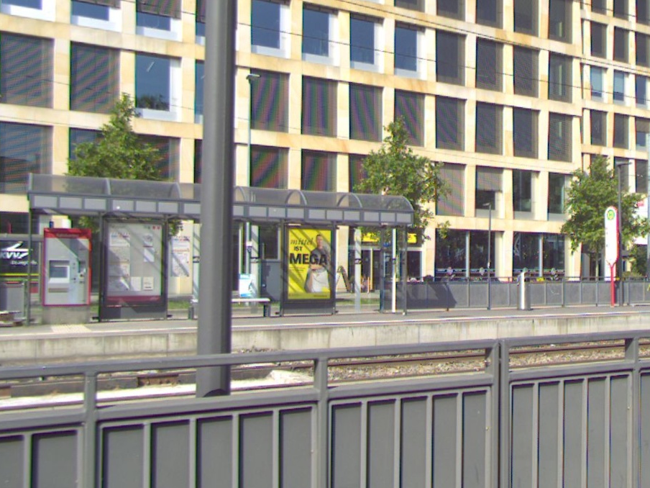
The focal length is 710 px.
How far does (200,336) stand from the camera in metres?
13.0

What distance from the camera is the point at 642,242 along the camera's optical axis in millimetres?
47105

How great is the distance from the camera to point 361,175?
3191 cm

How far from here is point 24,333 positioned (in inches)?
471

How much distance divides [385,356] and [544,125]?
1412 inches

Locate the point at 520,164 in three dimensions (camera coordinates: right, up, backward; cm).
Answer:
(1237, 484, -4341)

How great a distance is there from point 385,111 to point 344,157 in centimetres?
357

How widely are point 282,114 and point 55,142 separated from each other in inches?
419

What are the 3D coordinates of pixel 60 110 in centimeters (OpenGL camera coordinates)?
(-1145, 565, -3340)

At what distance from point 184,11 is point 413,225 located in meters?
30.7

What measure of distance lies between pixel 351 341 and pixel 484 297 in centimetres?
754

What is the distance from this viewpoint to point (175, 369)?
10450mm

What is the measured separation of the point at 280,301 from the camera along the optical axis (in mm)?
18047

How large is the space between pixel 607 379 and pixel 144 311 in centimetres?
1233

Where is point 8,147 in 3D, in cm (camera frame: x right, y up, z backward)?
(-1342, 400, -3290)

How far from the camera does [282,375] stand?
10190 millimetres

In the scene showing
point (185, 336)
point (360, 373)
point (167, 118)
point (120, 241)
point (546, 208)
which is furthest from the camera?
point (546, 208)

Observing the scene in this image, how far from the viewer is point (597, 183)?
35830mm

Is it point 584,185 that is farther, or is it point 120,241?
point 584,185

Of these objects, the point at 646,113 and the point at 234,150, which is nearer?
the point at 234,150

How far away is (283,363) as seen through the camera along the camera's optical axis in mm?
11043

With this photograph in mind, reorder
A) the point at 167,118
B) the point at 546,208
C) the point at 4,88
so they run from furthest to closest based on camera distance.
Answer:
the point at 546,208
the point at 167,118
the point at 4,88

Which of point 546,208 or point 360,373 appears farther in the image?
point 546,208
